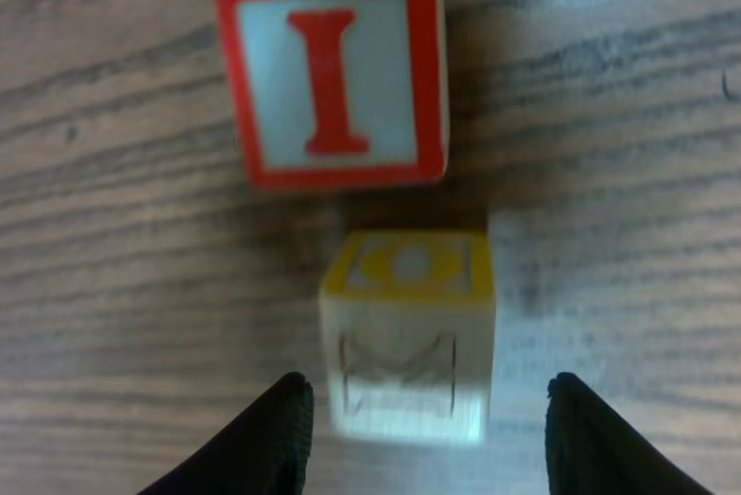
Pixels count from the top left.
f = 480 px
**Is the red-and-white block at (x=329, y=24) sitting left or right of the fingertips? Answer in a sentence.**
I'd say left.

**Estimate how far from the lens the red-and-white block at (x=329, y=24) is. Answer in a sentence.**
The red-and-white block at (x=329, y=24) sits about 62 mm away.

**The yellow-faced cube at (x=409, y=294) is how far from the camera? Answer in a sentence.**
I'd estimate 80 mm.

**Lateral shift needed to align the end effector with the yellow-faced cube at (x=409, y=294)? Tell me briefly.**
1 mm to the left, approximately.

